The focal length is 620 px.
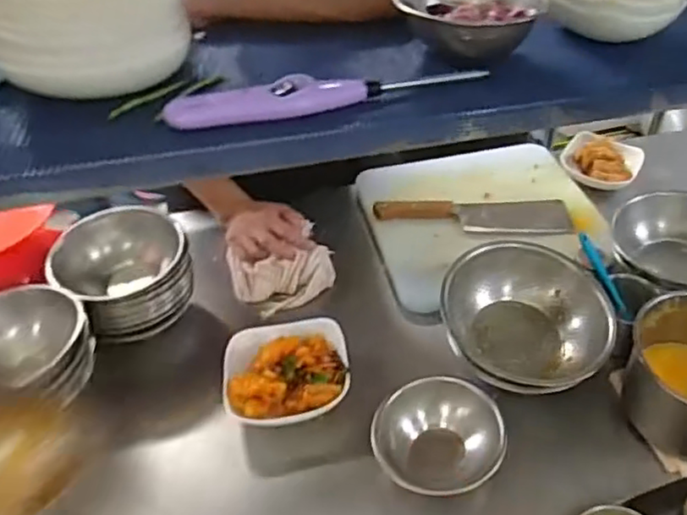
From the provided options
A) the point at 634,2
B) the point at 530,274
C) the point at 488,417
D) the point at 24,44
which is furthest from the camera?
the point at 530,274

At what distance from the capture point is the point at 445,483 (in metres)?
0.752

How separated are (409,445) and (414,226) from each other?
1.229 ft

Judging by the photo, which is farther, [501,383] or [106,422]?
[106,422]

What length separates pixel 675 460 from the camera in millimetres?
701

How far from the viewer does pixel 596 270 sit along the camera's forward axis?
0.820m

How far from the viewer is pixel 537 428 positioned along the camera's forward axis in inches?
34.41

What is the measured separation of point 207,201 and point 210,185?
26 millimetres

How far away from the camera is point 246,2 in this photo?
0.676 metres

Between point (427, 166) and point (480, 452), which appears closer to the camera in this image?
point (480, 452)

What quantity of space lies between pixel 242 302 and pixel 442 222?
329 millimetres

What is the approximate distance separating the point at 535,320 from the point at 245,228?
0.453 metres

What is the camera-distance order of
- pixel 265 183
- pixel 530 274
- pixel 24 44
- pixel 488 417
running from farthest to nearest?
1. pixel 265 183
2. pixel 530 274
3. pixel 488 417
4. pixel 24 44

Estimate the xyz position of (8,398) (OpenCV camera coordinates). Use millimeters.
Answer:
(-245, 105, 548)

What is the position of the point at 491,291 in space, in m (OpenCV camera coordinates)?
(0.202, 0.046, 0.816)

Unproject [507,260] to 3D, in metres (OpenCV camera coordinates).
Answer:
(0.232, 0.004, 0.842)

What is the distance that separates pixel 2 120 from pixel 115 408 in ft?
1.498

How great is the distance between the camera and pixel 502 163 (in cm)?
112.0

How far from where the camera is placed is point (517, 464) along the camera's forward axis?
81.8 cm

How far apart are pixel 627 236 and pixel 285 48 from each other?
597 mm

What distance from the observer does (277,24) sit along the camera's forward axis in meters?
0.718

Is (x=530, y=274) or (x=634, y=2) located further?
(x=530, y=274)

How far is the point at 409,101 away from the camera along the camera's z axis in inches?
22.61
